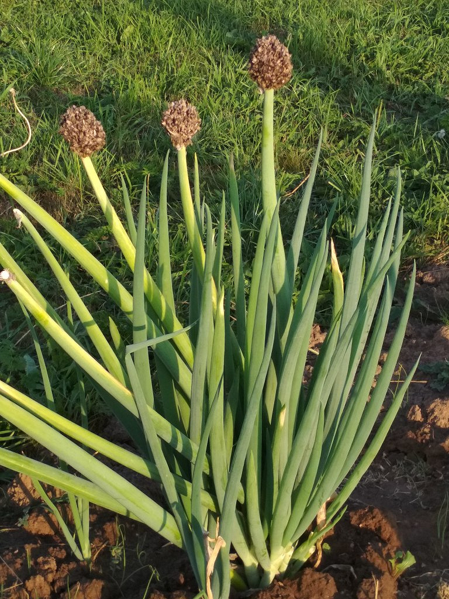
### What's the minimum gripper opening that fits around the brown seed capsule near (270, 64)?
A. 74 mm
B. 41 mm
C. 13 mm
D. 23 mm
B

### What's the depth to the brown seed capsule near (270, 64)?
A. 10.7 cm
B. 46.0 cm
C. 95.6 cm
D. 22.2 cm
C

